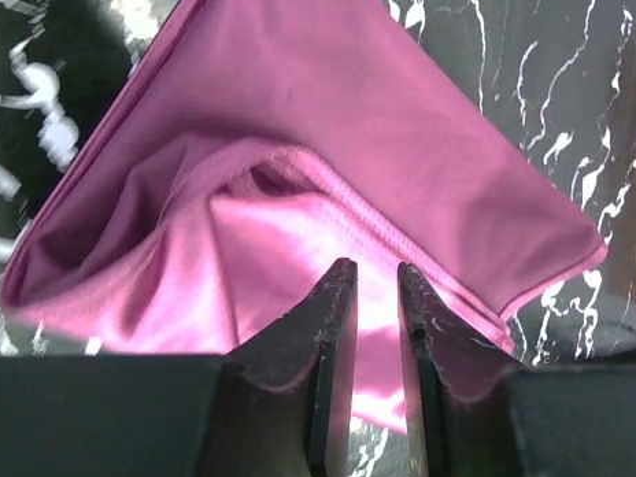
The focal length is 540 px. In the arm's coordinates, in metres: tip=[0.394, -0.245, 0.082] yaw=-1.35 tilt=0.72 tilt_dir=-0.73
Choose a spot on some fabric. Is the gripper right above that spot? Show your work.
Fabric: pixel (283, 136)
Where the gripper would land: (295, 200)
Gap right in the image ≈ 0.002 m
Gap up in the image ≈ 0.021 m
Image right, in the arm's axes = (cos(yaw), sin(yaw)) = (cos(-1.35), sin(-1.35)) = (0.219, -0.976)
Image up, in the arm's axes = (-sin(yaw), cos(yaw)) = (0.976, 0.219)
Move = gap right × image right + gap up × image up = 0.002 × (0.219, -0.976) + 0.021 × (0.976, 0.219) = (0.021, 0.003) m
Target = tip + move = (0.394, -0.245) + (0.021, 0.003) = (0.415, -0.242) m
Length of the move = √(0.021² + 0.003²) = 0.021 m
Lined up (within 0.02 m)? 0.021 ≥ 0.02, so no
